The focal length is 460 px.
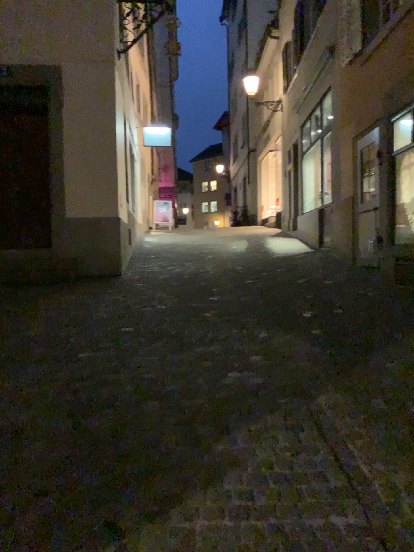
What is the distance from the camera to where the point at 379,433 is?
2.44 meters

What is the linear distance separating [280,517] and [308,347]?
2101mm

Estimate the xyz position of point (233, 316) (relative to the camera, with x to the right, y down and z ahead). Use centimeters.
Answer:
(27, 48, 466)

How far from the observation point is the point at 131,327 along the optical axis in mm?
4199

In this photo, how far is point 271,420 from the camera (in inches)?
102

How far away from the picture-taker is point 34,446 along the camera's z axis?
7.43ft

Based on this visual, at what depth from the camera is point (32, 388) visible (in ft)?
9.58

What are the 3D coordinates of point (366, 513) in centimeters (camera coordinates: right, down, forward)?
(65, 99, 184)

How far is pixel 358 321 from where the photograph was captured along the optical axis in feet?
14.5

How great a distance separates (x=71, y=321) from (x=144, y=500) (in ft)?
8.86

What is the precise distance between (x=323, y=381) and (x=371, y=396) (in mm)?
345

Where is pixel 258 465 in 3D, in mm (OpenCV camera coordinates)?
(249, 924, 2148)

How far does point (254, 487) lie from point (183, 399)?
93cm

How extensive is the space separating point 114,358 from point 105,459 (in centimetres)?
133

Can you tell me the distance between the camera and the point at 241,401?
282 centimetres

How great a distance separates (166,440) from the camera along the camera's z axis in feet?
7.76

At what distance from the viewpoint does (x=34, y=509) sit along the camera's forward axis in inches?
71.9
